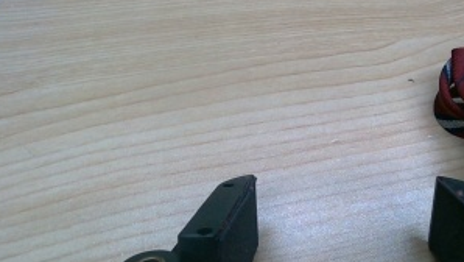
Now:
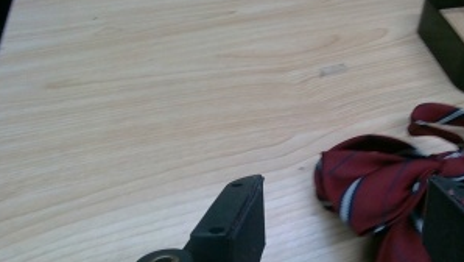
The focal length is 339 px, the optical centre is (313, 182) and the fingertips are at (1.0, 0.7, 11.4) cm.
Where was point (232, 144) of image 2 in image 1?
[315, 45]
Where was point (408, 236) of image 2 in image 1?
out of view
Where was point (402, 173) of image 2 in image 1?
out of view
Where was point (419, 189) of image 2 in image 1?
out of view
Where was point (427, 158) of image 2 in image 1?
out of view
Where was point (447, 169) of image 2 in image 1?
out of view
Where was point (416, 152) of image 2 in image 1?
out of view
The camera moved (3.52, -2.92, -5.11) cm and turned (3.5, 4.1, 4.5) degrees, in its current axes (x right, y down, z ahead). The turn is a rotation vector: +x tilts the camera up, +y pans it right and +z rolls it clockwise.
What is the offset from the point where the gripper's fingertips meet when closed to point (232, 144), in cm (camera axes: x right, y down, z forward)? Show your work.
Match in image 1: (315, 45)
Lens distortion: small
Without the rotation = (315, 45) rotated by (-3.5, -4.1, -4.5) degrees = (281, 69)
Parallax in y = 69 - 144 = -75 px
Pixels from centre = 69 - 182 = -113 px
Depth = (focal length * move down - pixels from centre * move ahead) / parallax = (339 * (-2.92) - (-113) * (-5.11)) / (-75) = (-989.88 - 577.43) / (-75) = -1567.31 / (-75) = 20.9 cm
Right of the camera = (x - centre x) * depth / focal length = (232 - 313) * 20.9 / 339 = -5.0 cm
Down from the camera = (y - centre y) * depth / focal length = (144 - 182) * 20.9 / 339 = -2.3 cm
Offset = (right, down, depth) - fingertips = (-5.0, -2.3, 20.9) - (1.0, 0.7, 11.4) = (-6.0, -3.0, 9.5) cm
Between the fingers? no
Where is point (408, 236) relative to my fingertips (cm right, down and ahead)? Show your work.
Match in image 1: out of view, so can't triangulate
Depth by eye ~ 16.5 cm
Right of the camera = (x - centre x) * depth / focal length = (408 - 313) * 16.5 / 339 = 4.6 cm
Down from the camera = (y - centre y) * depth / focal length = (236 - 182) * 16.5 / 339 = 2.6 cm
Offset = (right, down, depth) - fingertips = (4.6, 2.6, 16.5) - (1.0, 0.7, 11.4) = (3.6, 1.9, 5.1) cm
Between the fingers? no
